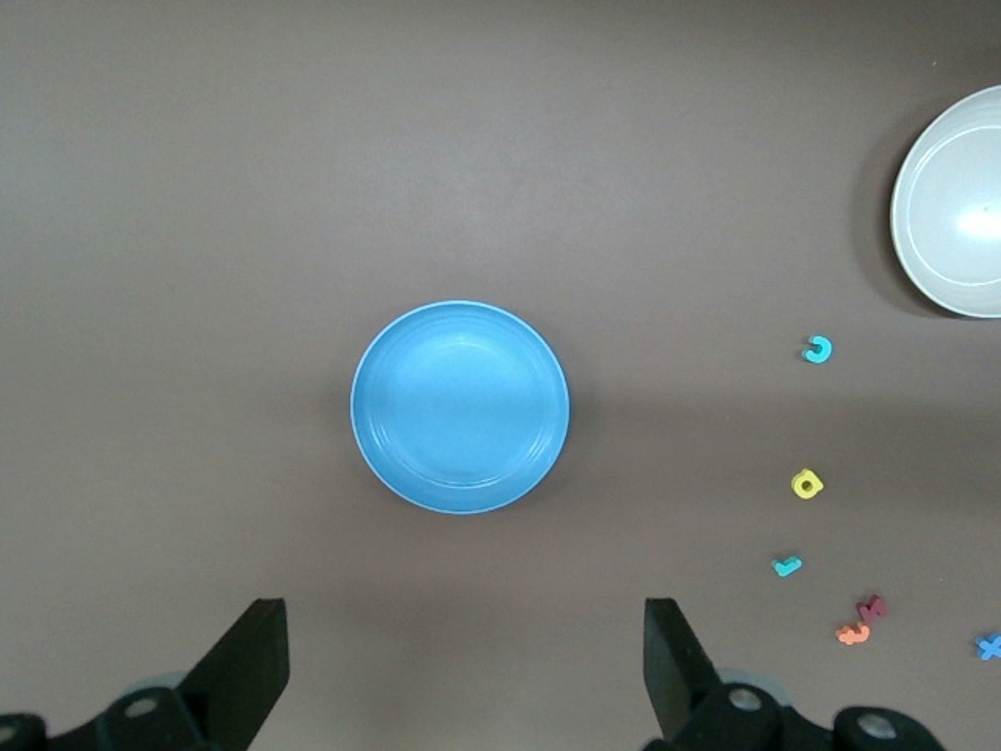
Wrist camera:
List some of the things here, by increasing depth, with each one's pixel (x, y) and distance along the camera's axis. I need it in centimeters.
1. white plate: [947, 196], 54.3 cm
2. blue curved toy piece: [820, 352], 56.6 cm
3. blue plate: [457, 406], 57.0 cm
4. yellow toy piece: [806, 484], 59.0 cm

